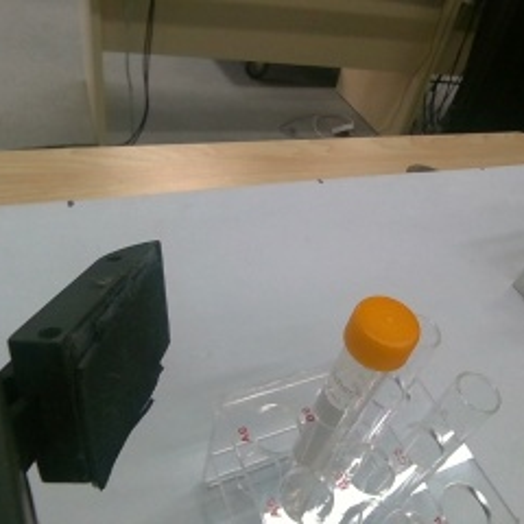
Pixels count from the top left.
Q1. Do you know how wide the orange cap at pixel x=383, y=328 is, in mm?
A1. 20mm

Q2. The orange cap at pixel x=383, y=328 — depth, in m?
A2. 0.14m

